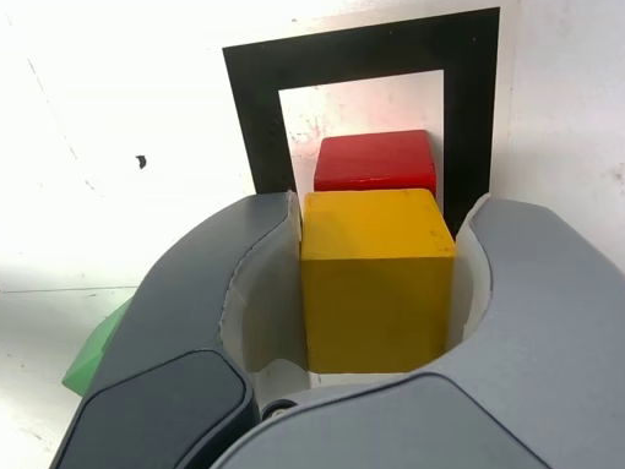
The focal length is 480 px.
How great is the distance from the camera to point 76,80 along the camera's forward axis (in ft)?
0.62

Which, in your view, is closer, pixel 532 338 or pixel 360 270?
pixel 532 338

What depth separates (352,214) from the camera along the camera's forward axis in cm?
13.4

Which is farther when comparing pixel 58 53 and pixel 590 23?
pixel 58 53

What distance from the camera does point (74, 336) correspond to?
27.7 centimetres

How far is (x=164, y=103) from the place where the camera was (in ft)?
0.63

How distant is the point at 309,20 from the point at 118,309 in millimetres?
181

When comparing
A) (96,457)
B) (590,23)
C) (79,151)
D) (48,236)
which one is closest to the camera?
(96,457)

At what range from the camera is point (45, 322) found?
10.74 inches

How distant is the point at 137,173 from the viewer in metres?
0.21

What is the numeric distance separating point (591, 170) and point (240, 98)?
0.461 ft

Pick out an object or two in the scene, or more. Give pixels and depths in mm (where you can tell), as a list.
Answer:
- yellow cube [375, 279]: 118 mm
- red cube [375, 164]: 167 mm
- green cube [94, 358]

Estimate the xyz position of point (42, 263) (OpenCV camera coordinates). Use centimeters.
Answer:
(-14.3, 1.6, 24.7)

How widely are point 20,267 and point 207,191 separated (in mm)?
122

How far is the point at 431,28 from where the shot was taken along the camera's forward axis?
0.549ft

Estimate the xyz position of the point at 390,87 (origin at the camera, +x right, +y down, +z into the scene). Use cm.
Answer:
(2.9, -5.5, 18.0)

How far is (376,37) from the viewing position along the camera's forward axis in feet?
0.56

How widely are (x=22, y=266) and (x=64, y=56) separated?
123 mm
